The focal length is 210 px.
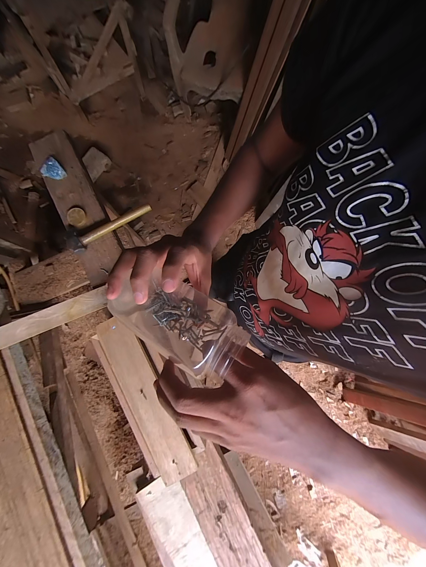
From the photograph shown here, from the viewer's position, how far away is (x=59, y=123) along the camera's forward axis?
1367 mm

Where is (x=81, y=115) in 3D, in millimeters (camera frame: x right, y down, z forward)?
(-851, -1090, 1367)

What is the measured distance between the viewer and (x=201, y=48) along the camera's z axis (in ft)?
3.864

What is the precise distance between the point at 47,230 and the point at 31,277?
548 mm

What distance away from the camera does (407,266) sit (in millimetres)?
163

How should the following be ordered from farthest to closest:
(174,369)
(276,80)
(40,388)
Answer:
(40,388)
(276,80)
(174,369)

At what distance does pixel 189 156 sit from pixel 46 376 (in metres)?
1.537

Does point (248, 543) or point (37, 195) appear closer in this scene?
point (248, 543)

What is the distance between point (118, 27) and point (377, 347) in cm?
176.1

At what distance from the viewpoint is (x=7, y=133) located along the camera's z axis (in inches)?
50.79

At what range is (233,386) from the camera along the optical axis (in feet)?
0.643

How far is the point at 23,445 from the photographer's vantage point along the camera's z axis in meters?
0.635

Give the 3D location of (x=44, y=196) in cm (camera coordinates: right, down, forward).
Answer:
(-108.3, -56.2, 135.6)

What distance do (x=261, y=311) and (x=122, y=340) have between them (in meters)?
0.389

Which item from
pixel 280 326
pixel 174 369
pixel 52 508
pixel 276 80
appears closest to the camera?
pixel 174 369

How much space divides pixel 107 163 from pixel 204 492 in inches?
69.22

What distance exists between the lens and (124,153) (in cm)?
147.1

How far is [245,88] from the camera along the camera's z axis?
1.195m

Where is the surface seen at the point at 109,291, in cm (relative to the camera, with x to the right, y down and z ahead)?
(-10.4, 0.9, 21.2)

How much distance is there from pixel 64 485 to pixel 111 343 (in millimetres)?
515

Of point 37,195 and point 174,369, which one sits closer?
point 174,369

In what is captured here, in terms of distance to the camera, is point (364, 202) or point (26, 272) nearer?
point (364, 202)

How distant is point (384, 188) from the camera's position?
0.163 metres
